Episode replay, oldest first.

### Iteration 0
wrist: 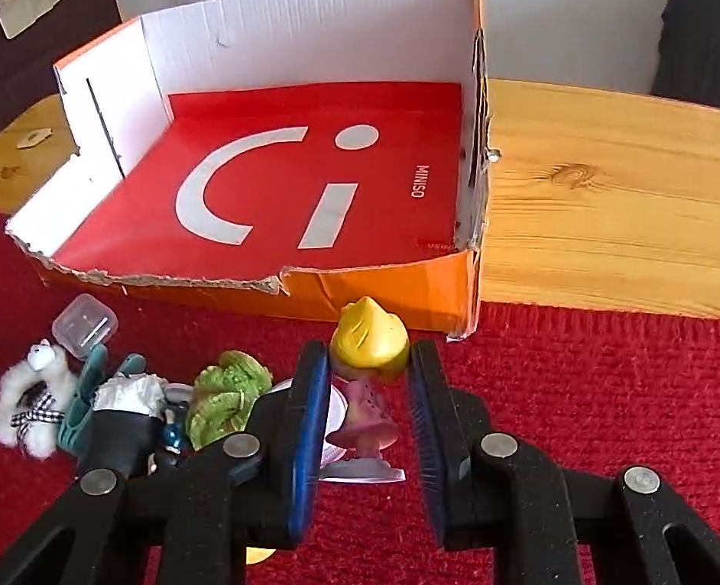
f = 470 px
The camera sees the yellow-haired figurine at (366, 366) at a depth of 11.5 cm.
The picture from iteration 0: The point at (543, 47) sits 110.7 cm from the camera.

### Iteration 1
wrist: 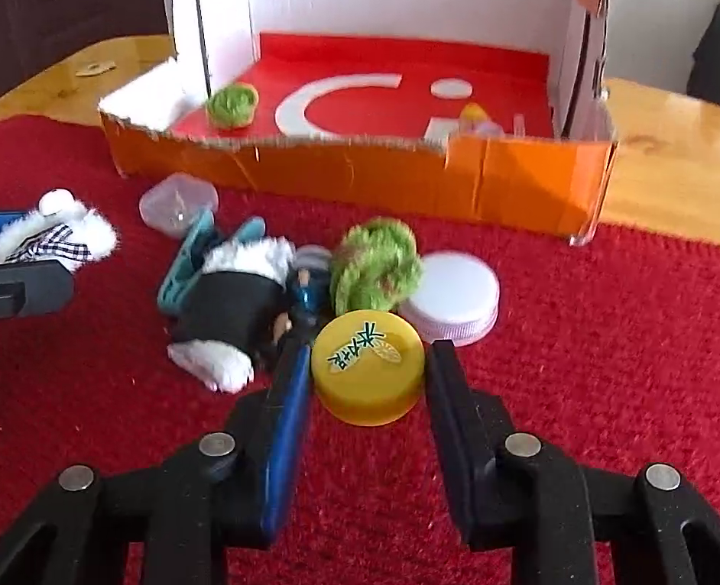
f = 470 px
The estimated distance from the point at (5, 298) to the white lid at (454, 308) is 15.7 cm.
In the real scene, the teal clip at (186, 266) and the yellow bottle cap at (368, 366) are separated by 11.2 cm, point to point.
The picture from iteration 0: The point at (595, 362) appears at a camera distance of 19.4 cm.
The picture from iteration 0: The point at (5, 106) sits 106.2 cm from the camera.
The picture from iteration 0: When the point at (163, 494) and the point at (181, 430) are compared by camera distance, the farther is the point at (181, 430).
